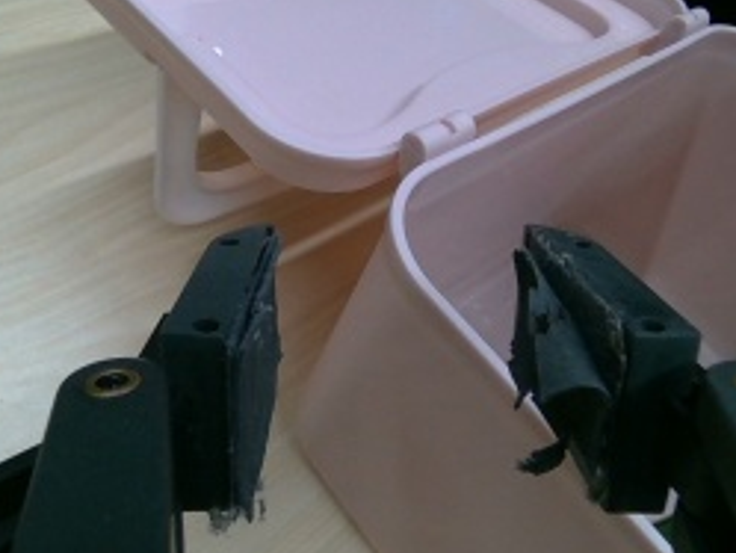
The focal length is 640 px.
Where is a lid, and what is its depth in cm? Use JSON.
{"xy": [373, 16], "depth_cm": 25.8}
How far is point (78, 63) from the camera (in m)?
0.319
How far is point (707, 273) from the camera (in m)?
0.306
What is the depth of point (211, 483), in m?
0.078
